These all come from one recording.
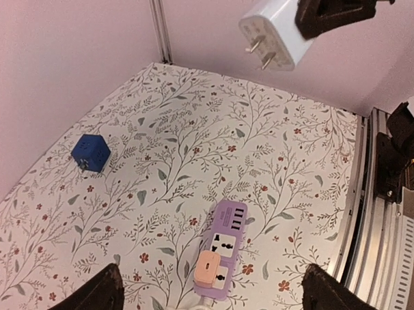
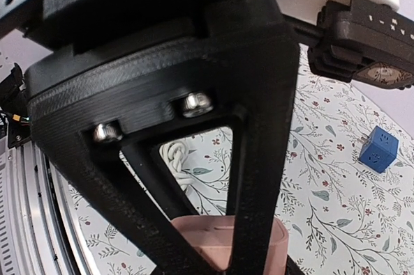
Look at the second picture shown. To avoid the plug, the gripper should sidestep left.
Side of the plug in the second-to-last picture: right.
